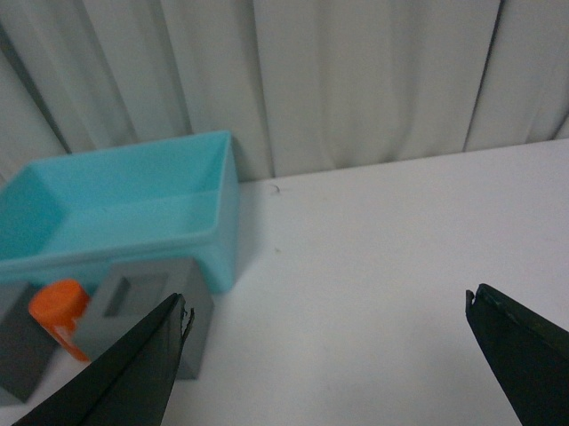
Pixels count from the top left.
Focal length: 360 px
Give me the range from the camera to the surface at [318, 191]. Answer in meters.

0.559

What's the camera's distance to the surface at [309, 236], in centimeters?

48.2

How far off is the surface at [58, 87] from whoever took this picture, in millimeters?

488

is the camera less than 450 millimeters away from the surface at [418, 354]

yes

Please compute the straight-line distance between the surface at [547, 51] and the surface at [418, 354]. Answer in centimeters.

44.7

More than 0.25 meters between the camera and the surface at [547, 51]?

yes

